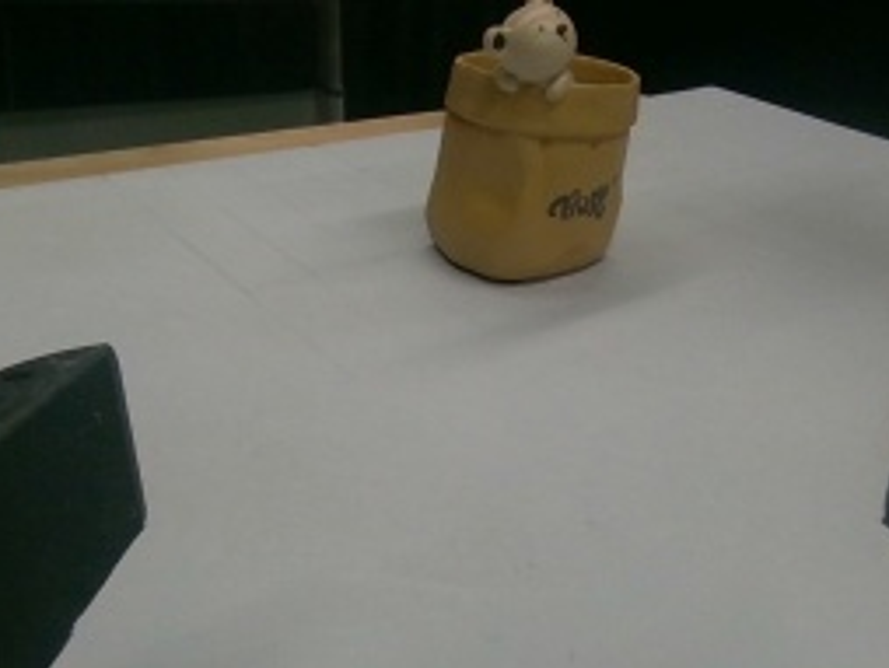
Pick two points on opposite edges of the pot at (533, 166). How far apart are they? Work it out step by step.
Actual size ≈ 7.5 cm
Edge pixels: (443, 126), (625, 160)
Size in the image = √((625 - 443)² + (160 - 126)²) = 185 px
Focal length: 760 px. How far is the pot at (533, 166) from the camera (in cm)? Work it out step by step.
Distance from the camera = focal length · actual size / size in the image = 760 · 7.5 / 185 = 30.8 cm
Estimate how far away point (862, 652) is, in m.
0.174
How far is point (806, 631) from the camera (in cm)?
17.7
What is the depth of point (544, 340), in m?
0.280
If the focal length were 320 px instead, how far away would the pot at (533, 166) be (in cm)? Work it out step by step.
Distance from the camera = focal length · actual size / size in the image = 320 · 7.5 / 185 = 13.0 cm
